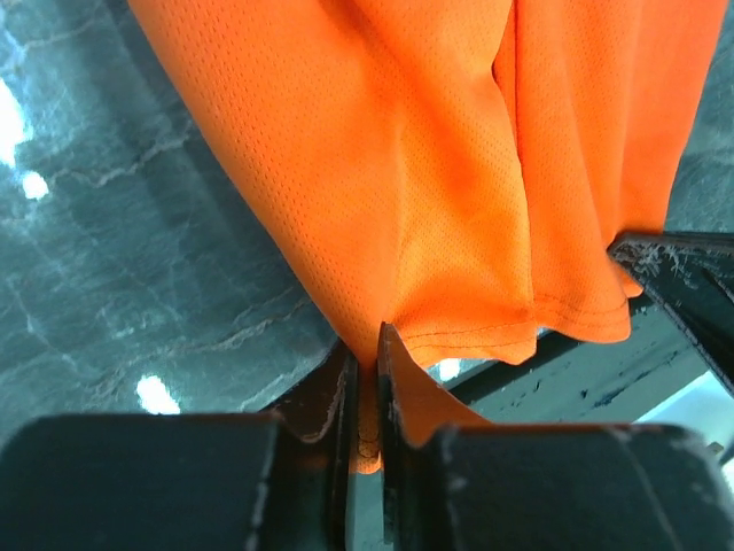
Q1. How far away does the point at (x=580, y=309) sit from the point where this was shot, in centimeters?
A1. ~17 cm

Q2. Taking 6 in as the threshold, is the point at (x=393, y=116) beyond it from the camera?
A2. no

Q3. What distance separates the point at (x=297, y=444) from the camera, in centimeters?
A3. ~4 cm

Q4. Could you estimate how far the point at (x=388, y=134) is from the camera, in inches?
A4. ~5 in

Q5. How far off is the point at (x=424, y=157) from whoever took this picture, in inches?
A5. ~5 in

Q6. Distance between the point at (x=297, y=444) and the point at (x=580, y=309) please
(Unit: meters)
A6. ~0.16 m

